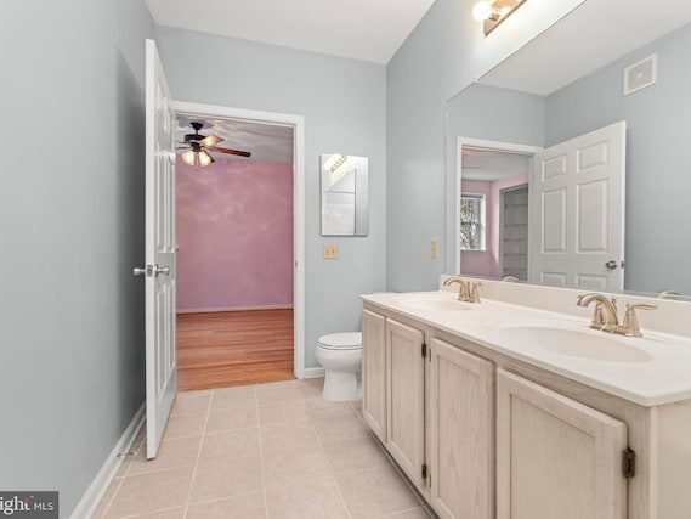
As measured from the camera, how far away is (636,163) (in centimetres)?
107

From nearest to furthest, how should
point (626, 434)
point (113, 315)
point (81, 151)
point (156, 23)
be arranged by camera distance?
point (626, 434) < point (81, 151) < point (113, 315) < point (156, 23)

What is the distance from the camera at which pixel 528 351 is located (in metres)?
0.83

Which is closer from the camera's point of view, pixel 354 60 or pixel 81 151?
pixel 81 151

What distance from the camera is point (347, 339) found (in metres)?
2.47

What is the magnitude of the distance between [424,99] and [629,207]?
1649mm

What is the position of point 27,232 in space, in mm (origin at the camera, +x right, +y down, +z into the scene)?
(-921, -78, 1076)

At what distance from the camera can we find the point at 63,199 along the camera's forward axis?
1282 mm

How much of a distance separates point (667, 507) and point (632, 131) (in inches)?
40.8

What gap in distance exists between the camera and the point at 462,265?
205 centimetres

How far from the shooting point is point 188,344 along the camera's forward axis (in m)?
3.92

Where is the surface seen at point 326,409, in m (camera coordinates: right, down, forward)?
(-0.12, 0.96, 2.28)

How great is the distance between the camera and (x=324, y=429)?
6.57 ft

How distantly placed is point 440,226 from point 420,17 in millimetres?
1458

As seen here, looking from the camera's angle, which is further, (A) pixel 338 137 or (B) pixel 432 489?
(A) pixel 338 137

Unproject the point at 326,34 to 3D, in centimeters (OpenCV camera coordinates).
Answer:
(-14, -165, 260)

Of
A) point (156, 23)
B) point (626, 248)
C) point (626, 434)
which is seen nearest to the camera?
point (626, 434)

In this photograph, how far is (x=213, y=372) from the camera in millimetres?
2999

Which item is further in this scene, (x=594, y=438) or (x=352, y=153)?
(x=352, y=153)

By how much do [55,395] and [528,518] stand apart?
4.73ft

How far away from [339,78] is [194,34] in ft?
3.55

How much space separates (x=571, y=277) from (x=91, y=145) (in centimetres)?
201

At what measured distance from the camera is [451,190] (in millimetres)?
2104
